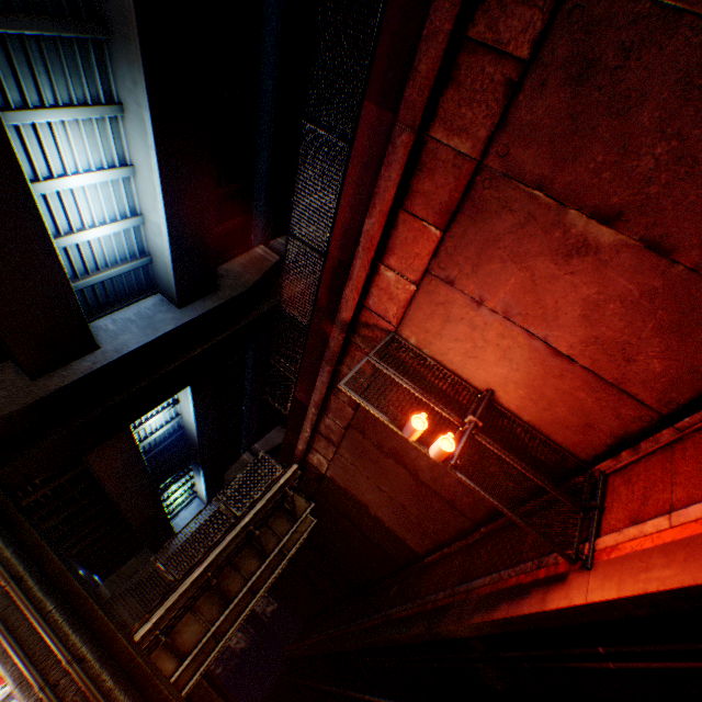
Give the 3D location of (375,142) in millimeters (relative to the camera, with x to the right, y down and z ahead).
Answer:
(437, -3702, 6219)

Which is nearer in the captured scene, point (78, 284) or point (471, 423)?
point (471, 423)

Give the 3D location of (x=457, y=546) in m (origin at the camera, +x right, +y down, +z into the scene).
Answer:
(3.32, 6.07, 10.88)

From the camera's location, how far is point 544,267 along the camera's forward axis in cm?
555

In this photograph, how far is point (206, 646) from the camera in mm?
12977

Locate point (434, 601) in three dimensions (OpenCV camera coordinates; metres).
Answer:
(2.34, 6.98, 9.77)

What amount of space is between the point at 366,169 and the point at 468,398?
16.2 feet

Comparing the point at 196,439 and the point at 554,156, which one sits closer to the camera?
the point at 554,156

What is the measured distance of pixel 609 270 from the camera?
5074 millimetres

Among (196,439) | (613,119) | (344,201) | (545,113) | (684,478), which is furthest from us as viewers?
(196,439)

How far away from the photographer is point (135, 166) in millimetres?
11398

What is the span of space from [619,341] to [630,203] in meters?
2.07

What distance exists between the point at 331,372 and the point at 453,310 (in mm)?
4180

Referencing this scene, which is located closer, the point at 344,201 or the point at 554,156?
the point at 554,156

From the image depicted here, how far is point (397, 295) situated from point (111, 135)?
10.3 m

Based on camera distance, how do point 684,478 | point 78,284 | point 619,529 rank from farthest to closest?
point 78,284
point 619,529
point 684,478

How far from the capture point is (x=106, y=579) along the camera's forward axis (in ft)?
93.9

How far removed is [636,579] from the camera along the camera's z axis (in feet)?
14.8

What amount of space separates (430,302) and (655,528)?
15.8 feet

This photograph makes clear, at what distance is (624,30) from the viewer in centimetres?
386

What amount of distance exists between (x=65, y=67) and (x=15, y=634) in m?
13.7

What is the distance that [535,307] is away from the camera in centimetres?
596

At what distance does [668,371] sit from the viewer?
530cm
